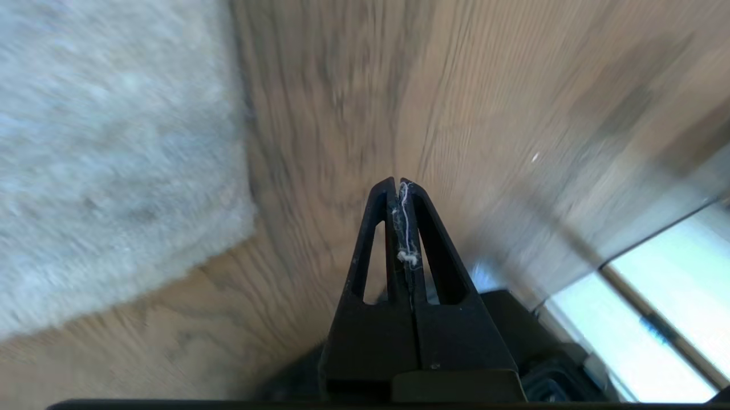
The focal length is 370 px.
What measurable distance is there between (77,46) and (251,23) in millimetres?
73

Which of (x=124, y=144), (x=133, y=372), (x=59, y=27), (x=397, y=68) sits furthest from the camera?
(x=133, y=372)

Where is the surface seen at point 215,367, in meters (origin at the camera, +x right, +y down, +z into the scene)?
(-0.181, 0.188, 0.444)

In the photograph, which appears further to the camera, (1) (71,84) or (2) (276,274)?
(2) (276,274)

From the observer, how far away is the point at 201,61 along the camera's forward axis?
0.175 m

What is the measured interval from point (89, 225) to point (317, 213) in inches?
6.53

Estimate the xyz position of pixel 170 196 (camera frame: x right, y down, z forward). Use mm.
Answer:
(-111, -9, 210)

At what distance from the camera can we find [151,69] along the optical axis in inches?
6.29

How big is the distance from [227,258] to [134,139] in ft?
0.485

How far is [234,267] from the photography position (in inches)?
12.51

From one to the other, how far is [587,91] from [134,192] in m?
0.444

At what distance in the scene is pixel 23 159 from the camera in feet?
0.517

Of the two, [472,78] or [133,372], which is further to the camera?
[133,372]

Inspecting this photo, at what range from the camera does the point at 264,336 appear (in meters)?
0.452

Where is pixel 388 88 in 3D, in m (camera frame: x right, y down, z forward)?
(0.017, -0.086, 0.255)

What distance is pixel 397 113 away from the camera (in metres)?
0.280

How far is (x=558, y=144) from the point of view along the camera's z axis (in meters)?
0.471

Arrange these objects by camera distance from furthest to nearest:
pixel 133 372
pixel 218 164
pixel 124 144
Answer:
1. pixel 133 372
2. pixel 218 164
3. pixel 124 144

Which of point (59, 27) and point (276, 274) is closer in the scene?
point (59, 27)

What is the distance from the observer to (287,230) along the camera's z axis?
1.040ft

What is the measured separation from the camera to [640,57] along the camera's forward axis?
0.407 m

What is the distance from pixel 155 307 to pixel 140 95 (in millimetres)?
202

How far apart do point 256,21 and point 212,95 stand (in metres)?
0.043
